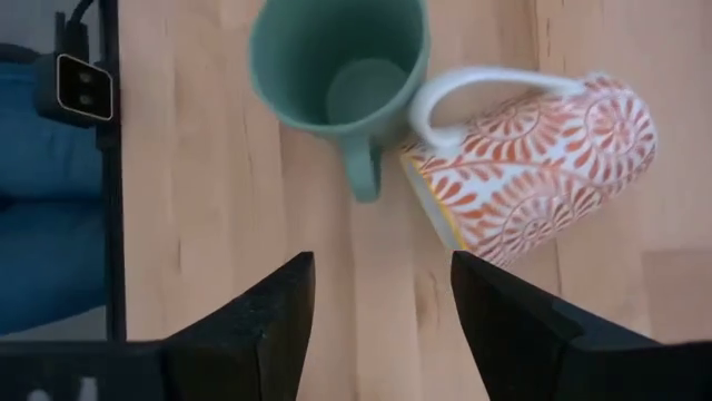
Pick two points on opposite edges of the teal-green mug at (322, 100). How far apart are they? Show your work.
Physical size ≈ 6.5 cm
Edges: (265, 100), (406, 100)
Apparent size = 406 − 265 = 141 px
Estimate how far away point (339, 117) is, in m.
0.26
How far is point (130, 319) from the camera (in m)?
0.29
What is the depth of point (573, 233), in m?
0.22
